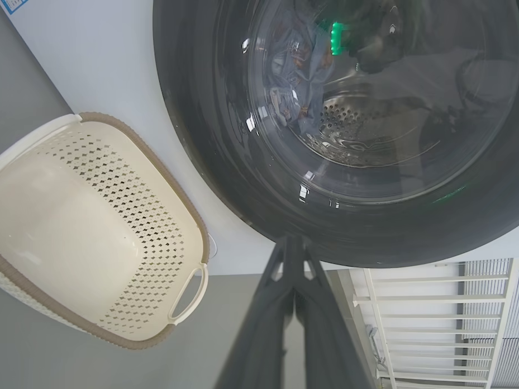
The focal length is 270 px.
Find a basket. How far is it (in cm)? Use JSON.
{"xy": [76, 225], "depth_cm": 41.1}
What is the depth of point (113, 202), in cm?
44.5
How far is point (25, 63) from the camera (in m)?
0.364
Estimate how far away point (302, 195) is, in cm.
38.2
